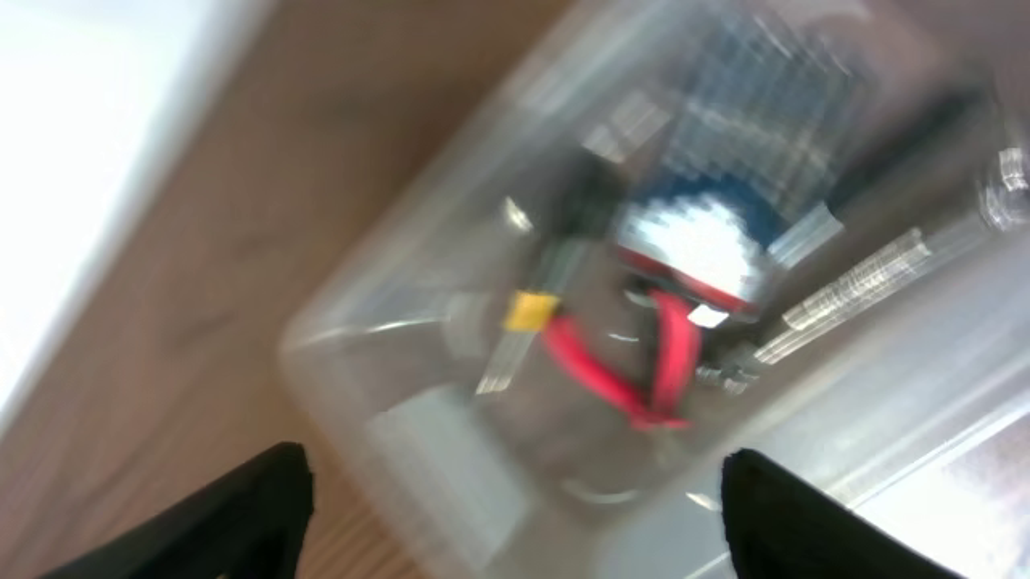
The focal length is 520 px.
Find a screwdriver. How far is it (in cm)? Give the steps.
Location: (588, 203)
Opposite edges: (496, 391), (607, 165)
Size in the image = sqrt((607 - 496)^2 + (391 - 165)^2) = 252 px
True size: about 14.3 cm
Depth = focal length * true size / size in the image = 520 * 14.3 / 252 = 29.5 cm
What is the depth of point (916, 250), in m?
0.245
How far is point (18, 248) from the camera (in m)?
0.344
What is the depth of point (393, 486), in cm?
33.2
